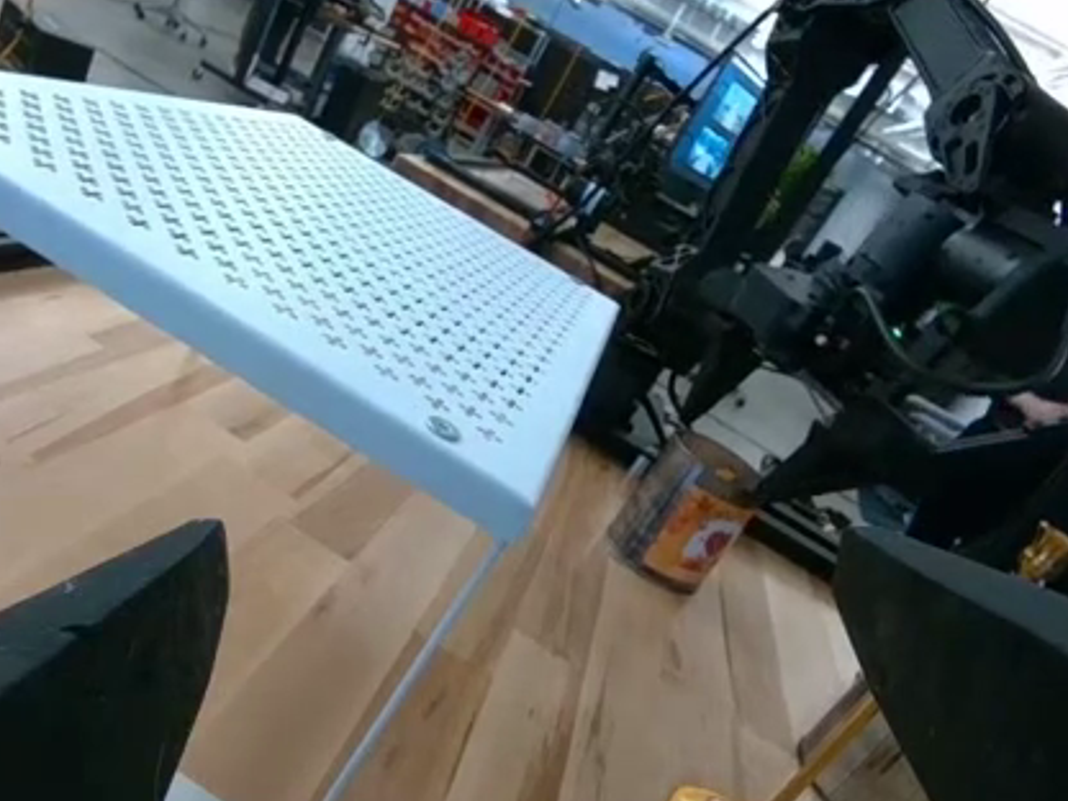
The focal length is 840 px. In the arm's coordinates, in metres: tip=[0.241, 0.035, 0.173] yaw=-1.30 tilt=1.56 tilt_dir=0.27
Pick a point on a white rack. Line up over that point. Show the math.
White rack: pixel (209, 209)
Spot straight below the gripper: below the image
Gap right in the image ≈ -0.093 m
Gap up in the image ≈ 0.170 m
Image right, in the arm's axes = (cos(yaw), sin(yaw)) = (cos(-1.30), sin(-1.30)) = (0.267, -0.964)
Image up, in the arm's axes = (-sin(yaw), cos(yaw)) = (0.964, 0.267)
Move = gap right * image right + gap up * image up = -0.093 * (0.267, -0.964) + 0.170 * (0.964, 0.267) = (0.139, 0.135) m
Target = tip + move = (0.241, 0.035) + (0.139, 0.135) = (0.380, 0.170) m
Length of the move = sqrt(0.139^2 + 0.135^2) = 0.194 m
Lined up already (within 0.02 m)? 0.194 >= 0.02, so no
